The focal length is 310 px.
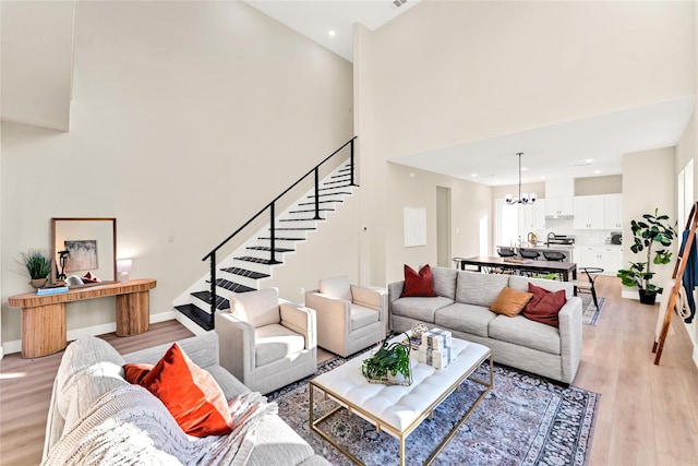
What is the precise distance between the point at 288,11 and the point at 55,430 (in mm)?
6866

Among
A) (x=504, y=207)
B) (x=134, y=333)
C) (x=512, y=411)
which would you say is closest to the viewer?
(x=512, y=411)

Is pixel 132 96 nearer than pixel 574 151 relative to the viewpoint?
Yes

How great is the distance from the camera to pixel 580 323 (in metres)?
3.13

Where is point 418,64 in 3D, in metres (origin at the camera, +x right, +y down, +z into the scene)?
(1.20, -2.91, 5.34)

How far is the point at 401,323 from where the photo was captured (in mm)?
4090

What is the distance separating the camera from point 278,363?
9.18ft

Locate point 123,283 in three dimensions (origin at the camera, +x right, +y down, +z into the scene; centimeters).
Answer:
(-307, 68, 420)

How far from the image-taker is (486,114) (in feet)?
14.8

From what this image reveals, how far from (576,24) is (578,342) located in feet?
12.1

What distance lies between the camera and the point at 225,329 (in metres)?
2.86

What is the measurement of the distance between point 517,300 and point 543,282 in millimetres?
409

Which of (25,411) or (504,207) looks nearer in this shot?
(25,411)

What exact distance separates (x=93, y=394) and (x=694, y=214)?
5062 millimetres

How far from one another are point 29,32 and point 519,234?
11.1 meters

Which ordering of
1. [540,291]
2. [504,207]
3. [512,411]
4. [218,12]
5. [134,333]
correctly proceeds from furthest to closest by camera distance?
[504,207], [218,12], [134,333], [540,291], [512,411]

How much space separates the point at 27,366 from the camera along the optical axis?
3.33 m

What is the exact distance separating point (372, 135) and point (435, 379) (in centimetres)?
494

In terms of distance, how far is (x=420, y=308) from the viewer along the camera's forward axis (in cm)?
390

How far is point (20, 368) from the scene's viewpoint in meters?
3.28

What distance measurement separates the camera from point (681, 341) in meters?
3.80

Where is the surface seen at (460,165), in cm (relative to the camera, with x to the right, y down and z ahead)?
(238, -144, 657)

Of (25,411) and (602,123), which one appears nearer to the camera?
(25,411)
